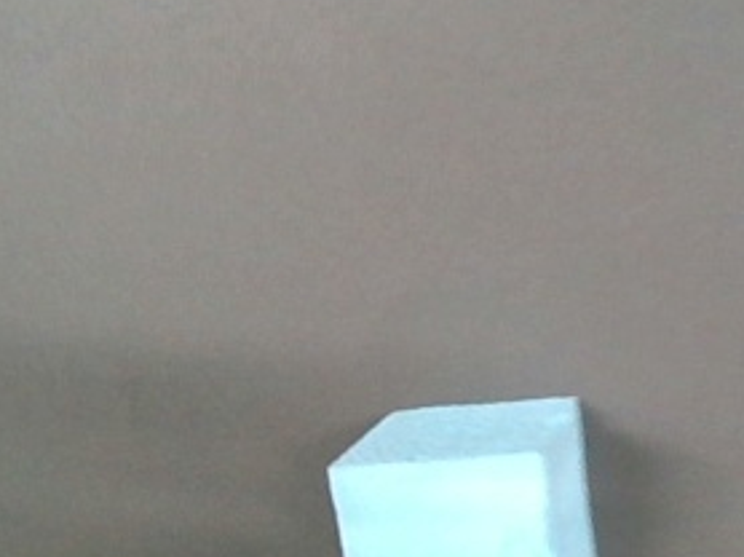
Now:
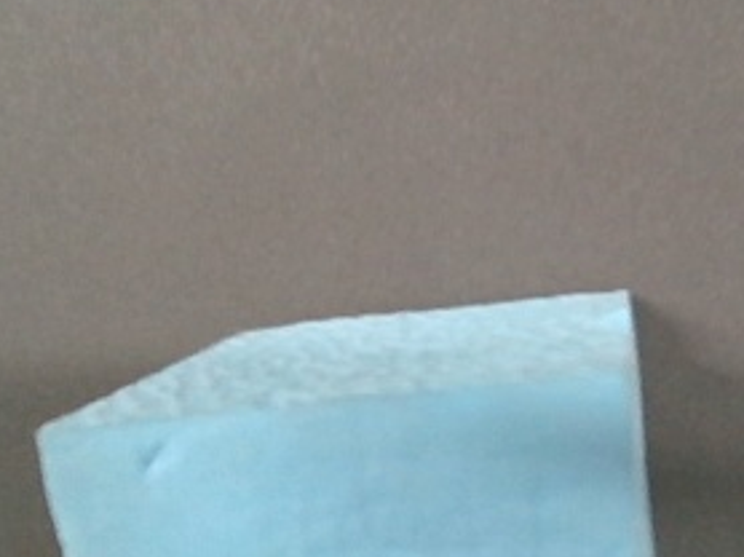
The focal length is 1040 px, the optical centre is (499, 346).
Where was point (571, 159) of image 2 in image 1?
[549, 324]
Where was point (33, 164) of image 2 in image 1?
[278, 315]
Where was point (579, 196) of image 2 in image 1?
[552, 342]
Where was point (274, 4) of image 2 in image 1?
[403, 243]
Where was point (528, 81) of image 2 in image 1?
[528, 286]
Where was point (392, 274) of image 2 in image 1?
[460, 376]
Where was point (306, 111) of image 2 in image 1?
[418, 295]
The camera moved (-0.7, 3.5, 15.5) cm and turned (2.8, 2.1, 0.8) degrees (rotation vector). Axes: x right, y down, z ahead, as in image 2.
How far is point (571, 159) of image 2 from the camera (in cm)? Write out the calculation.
In image 1: (549, 324)
Lens distortion: small
Without the rotation = (549, 324) rotated by (-2.8, -2.1, -0.8) degrees = (511, 374)
Disparity in y = 374 - 159 = 215 px
Pixels from centre = 374 - 346 = 28 px
Depth = (focal length · move down - pixels from centre · move ahead) / disparity = (1040 · 3.5 - 28 · 15.5) / 215 = (3640 - 434) / 215 = 3206 / 215 = 14.9 cm
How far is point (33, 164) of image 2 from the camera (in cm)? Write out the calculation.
In image 1: (278, 315)
Lens distortion: small
Without the rotation = (278, 315) rotated by (-2.8, -2.1, -0.8) degrees = (238, 369)
Disparity in x = 238 - 33 = 205 px
Pixels from centre = 238 - 499 = -261 px
Depth = (focal length · move right - pixels from centre · move ahead) / disparity = (1040 · (-0.7) - (-261) · 15.5) / 205 = (-728 - (-4045.5)) / 205 = 3317.5 / 205 = 16.2 cm
